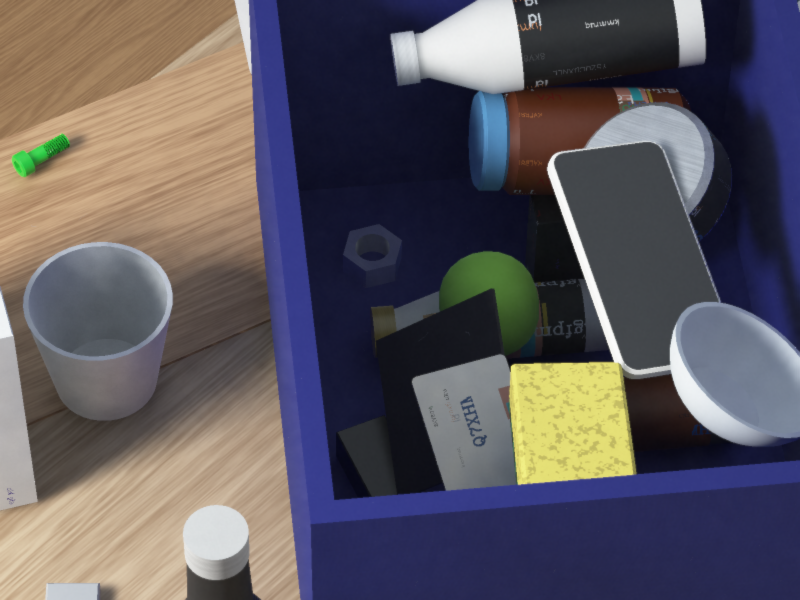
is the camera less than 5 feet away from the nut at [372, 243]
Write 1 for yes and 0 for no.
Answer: 0
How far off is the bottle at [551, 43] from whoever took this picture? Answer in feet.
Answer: Approx. 5.9 feet
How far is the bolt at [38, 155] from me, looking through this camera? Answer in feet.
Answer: Approx. 6.5 feet
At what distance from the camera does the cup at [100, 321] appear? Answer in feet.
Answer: Approx. 6.2 feet
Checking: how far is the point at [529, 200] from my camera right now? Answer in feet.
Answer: Approx. 6.2 feet
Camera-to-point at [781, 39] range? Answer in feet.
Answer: Approx. 5.8 feet
